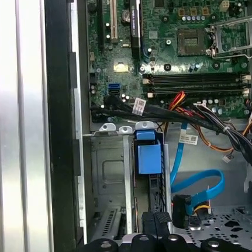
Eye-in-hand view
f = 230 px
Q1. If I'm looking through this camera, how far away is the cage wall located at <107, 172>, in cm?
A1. 36.8

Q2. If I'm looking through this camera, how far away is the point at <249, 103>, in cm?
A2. 34.0

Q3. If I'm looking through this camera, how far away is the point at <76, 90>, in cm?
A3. 20.7

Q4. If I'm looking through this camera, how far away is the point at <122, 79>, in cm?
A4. 35.7

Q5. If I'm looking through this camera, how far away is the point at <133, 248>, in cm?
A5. 10.0

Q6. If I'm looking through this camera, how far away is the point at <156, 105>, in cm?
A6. 34.9

